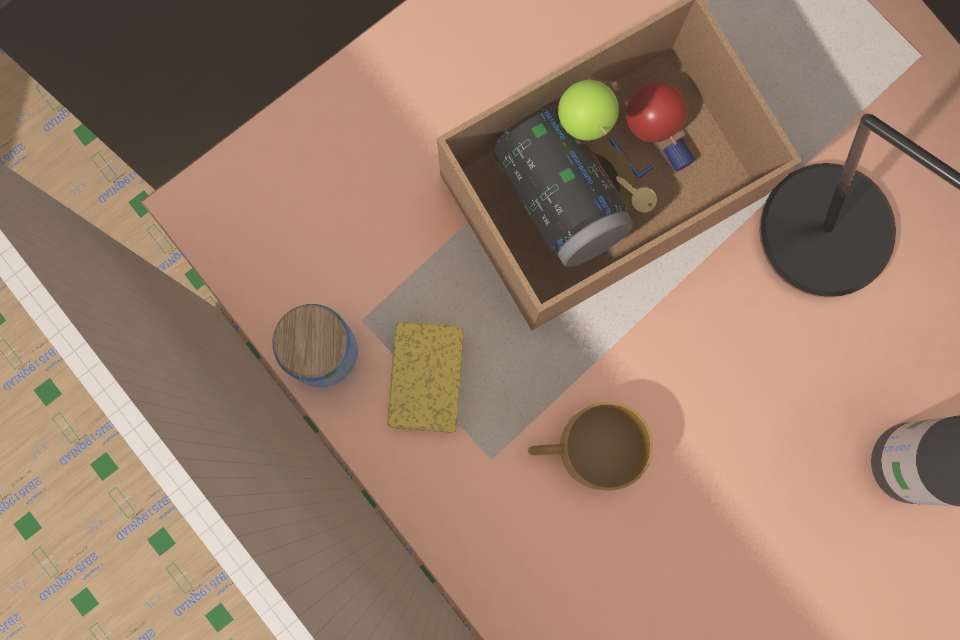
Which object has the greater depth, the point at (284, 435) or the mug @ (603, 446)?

the point at (284, 435)

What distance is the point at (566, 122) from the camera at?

1.40m

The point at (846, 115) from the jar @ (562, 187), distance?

0.38m

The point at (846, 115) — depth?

1.57m

